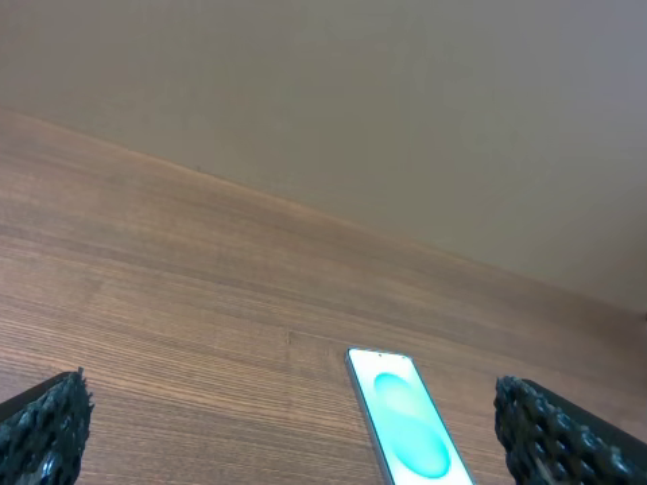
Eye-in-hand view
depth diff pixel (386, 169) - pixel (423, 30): 0.09 metres.
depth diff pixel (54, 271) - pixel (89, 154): -0.18 metres.
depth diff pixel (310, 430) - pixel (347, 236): -0.30 metres.
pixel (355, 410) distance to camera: 0.35 metres.
